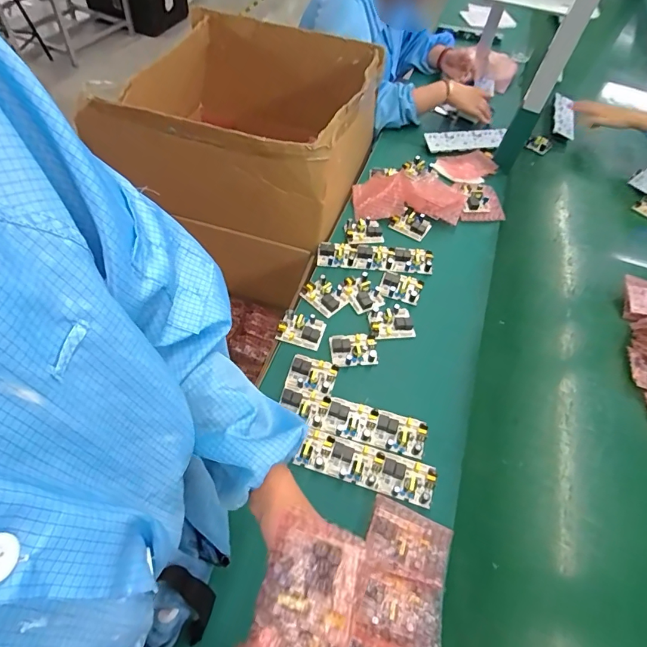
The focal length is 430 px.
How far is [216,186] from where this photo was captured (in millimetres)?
910

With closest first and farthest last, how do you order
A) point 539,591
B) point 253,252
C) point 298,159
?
1. point 539,591
2. point 298,159
3. point 253,252

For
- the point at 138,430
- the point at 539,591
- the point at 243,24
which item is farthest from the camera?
the point at 243,24

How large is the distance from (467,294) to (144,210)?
75.3 centimetres

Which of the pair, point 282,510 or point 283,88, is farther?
point 283,88

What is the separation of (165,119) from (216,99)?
62.4 centimetres

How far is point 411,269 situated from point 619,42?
195.2 centimetres

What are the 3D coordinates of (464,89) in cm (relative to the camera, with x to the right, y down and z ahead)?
(40.6, -67.9, 129.4)

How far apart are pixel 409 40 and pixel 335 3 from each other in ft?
1.393

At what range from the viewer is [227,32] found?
121.7 cm

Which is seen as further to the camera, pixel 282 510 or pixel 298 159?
pixel 298 159

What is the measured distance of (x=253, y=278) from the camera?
1.054 m

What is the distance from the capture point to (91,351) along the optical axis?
25.9cm

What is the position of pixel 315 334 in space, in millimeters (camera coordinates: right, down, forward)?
(-17, 21, 806)

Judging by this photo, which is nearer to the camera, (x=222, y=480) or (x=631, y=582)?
(x=222, y=480)

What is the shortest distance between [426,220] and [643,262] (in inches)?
25.91

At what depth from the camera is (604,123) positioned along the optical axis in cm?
130.3

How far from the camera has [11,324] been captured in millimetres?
204

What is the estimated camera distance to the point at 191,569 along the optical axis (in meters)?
0.408

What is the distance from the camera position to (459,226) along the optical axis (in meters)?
1.067

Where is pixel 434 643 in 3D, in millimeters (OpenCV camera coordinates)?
(137, 398, 538)

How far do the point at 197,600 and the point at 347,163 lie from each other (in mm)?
919

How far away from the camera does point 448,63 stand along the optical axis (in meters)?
1.464
